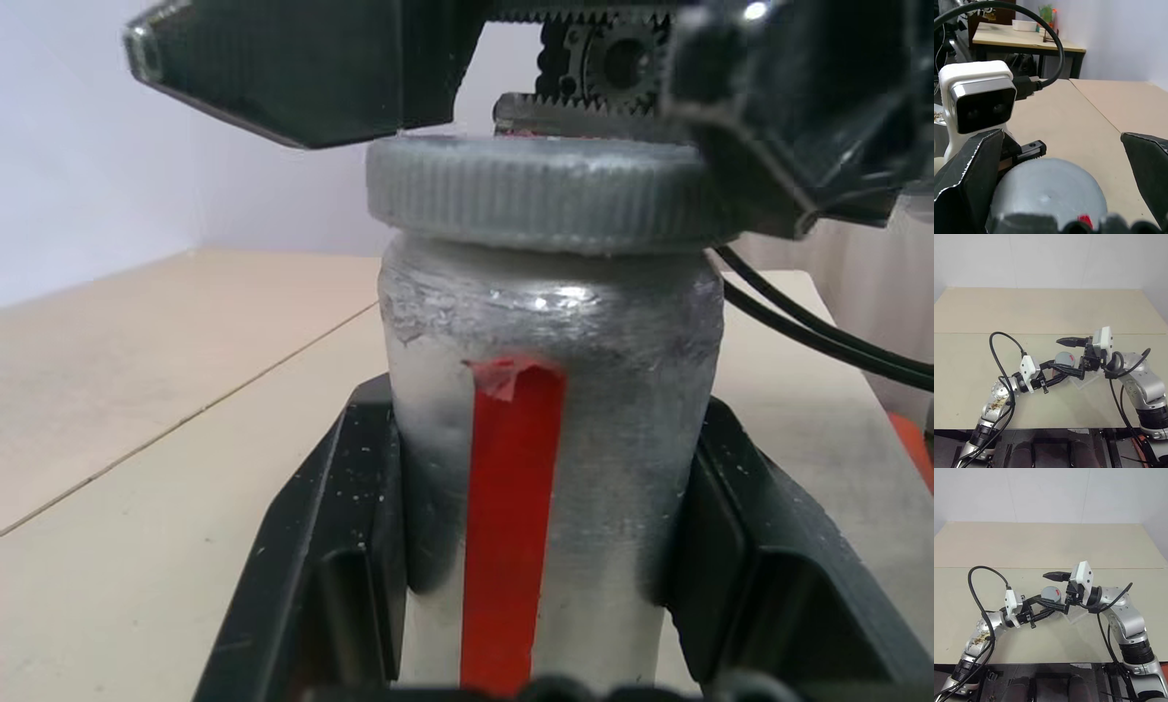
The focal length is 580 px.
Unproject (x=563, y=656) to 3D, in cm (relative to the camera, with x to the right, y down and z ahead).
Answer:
(1.2, 3.8, 7.2)

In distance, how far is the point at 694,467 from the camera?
0.069 meters

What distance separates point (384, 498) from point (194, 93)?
0.166 feet

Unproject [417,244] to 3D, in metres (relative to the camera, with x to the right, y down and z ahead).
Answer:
(-0.005, -0.012, 0.062)

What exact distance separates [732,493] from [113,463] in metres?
0.294

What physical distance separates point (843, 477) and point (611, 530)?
0.226 meters

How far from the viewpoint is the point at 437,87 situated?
92 mm

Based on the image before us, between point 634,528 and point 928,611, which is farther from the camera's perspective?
point 928,611

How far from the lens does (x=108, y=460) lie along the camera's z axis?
278mm

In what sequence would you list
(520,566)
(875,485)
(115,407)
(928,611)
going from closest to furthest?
(520,566)
(928,611)
(875,485)
(115,407)

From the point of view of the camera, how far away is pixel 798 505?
6.2cm

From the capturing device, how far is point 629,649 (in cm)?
7.5

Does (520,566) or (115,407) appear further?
(115,407)

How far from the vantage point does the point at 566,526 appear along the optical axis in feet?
0.208

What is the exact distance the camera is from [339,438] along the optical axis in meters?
0.070

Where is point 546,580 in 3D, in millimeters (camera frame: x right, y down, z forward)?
(9, 26, 66)

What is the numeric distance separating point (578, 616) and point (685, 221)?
0.155 feet

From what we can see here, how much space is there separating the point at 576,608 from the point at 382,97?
0.073 metres

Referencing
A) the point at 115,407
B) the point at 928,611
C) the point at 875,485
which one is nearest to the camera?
the point at 928,611

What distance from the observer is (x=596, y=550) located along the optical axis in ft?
0.214

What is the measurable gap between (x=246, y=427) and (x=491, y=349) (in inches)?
10.77

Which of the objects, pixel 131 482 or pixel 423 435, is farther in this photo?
pixel 131 482

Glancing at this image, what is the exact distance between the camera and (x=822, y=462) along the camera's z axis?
25.0cm
